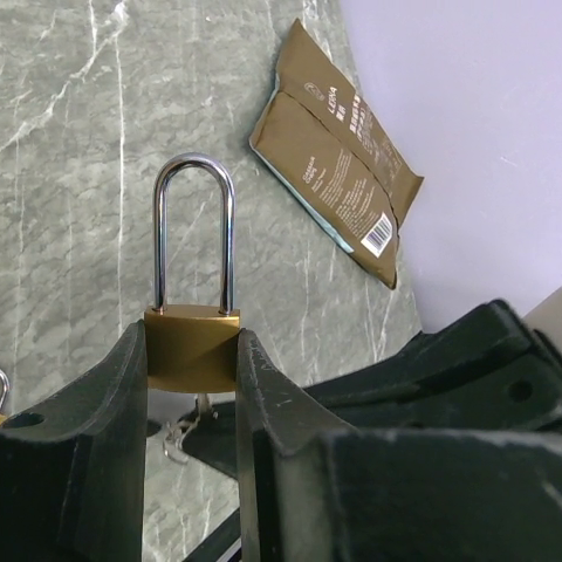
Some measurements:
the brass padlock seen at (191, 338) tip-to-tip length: 7.1 centimeters
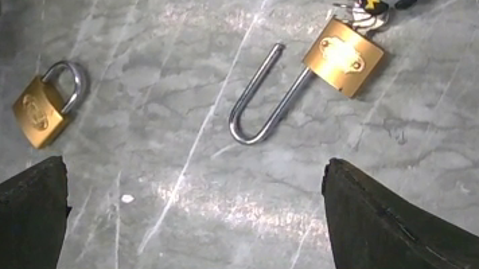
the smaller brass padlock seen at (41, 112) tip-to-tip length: 5.7 centimeters
